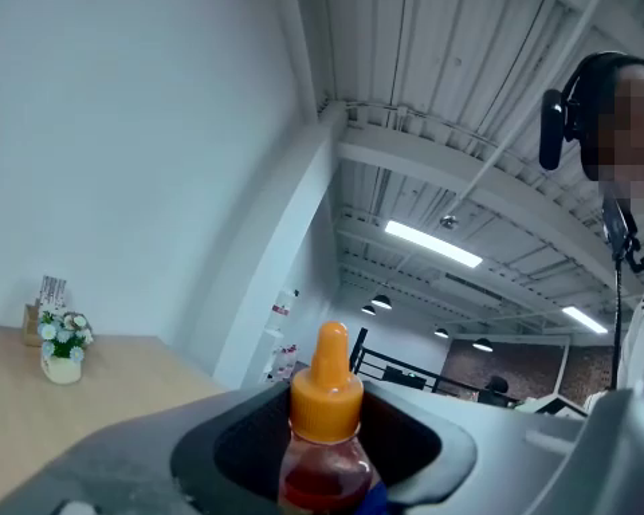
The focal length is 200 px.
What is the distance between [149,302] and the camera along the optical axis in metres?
0.755

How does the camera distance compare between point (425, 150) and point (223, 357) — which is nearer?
point (223, 357)

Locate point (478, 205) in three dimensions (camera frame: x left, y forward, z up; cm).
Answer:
(-179.7, 201.3, 63.2)

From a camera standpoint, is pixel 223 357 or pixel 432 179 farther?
pixel 432 179

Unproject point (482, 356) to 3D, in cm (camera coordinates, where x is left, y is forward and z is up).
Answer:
(-430.7, 421.2, -251.6)

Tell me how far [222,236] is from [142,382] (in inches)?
34.54

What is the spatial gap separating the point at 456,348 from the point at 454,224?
4372 mm

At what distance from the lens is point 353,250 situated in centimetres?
461.0

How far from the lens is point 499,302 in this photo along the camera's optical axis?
3.169m

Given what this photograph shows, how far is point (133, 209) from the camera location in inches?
23.33

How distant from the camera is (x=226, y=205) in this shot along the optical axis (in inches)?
43.37

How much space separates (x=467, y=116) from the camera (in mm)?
1300

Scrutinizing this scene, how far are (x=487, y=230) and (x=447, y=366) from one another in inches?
154.45

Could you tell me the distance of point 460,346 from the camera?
14.478 feet

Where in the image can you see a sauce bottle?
[321,468]

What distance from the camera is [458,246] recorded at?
6.518ft

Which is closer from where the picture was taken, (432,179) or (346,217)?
(432,179)

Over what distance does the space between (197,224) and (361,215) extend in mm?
2738
